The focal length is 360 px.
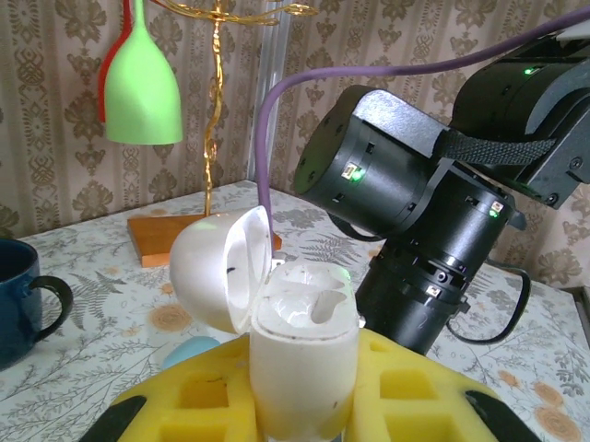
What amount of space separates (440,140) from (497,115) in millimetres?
38

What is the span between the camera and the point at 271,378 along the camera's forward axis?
0.061 metres

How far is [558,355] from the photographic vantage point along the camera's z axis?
17.35 inches

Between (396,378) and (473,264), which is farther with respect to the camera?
(473,264)

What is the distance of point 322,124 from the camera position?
0.209m

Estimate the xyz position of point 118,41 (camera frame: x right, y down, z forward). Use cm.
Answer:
(-22.2, -22.2, 43.9)

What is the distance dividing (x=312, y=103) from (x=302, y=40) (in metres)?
0.138

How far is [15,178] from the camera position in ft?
1.553

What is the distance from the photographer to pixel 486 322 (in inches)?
19.06

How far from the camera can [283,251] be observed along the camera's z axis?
22.69 inches

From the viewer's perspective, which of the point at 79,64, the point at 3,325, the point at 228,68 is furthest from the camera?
the point at 228,68

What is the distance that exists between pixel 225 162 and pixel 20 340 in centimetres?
59.1

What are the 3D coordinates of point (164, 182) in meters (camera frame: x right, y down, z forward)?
(-0.260, -0.076, 0.698)

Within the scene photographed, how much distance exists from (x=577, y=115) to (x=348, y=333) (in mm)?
171

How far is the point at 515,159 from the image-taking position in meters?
0.173

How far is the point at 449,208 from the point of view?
7.83 inches

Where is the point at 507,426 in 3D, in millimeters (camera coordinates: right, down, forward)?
(32, 31, 54)

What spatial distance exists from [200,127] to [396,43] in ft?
1.396

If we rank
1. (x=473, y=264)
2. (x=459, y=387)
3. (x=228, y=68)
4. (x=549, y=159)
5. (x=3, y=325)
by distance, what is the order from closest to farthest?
(x=459, y=387)
(x=549, y=159)
(x=473, y=264)
(x=3, y=325)
(x=228, y=68)

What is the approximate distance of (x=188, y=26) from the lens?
629mm

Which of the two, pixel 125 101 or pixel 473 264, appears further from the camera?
pixel 125 101

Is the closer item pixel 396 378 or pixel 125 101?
pixel 396 378

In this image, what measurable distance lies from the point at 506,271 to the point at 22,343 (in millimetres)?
700
